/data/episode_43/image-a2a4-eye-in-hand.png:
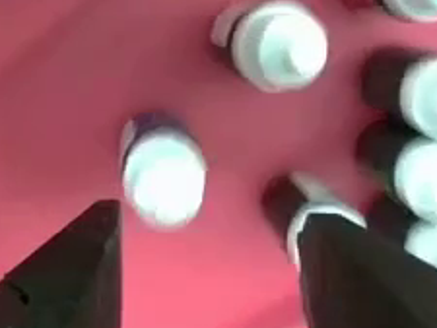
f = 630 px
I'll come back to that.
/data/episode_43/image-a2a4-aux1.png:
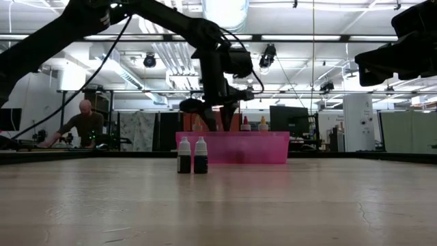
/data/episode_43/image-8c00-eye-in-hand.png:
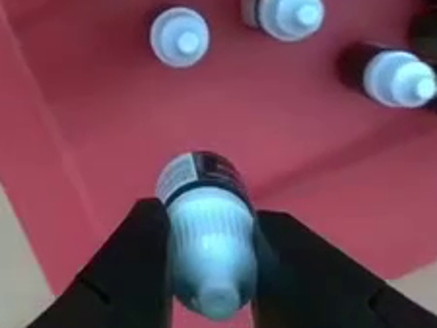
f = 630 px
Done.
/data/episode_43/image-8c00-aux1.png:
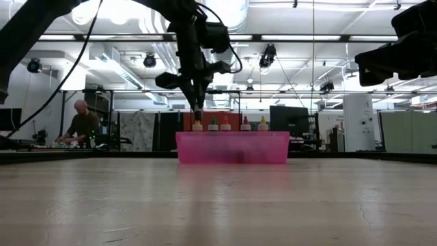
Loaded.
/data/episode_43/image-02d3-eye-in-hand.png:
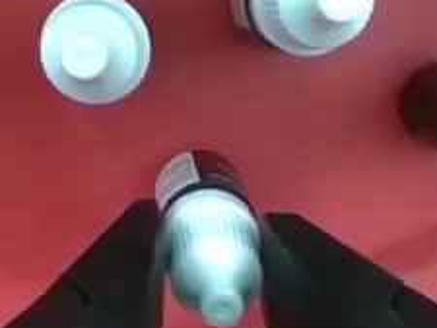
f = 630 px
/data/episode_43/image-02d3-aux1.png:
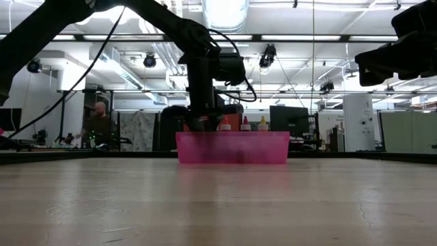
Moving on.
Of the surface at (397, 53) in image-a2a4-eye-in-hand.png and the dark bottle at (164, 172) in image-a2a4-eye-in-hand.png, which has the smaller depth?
the dark bottle at (164, 172) in image-a2a4-eye-in-hand.png
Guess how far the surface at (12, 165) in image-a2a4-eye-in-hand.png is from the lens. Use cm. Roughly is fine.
16 cm
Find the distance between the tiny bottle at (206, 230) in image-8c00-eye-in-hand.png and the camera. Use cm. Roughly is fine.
10 cm
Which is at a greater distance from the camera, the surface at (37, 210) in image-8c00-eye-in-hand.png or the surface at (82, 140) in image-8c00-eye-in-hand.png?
the surface at (82, 140) in image-8c00-eye-in-hand.png
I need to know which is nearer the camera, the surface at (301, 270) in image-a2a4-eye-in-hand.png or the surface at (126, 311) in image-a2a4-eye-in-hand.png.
the surface at (301, 270) in image-a2a4-eye-in-hand.png
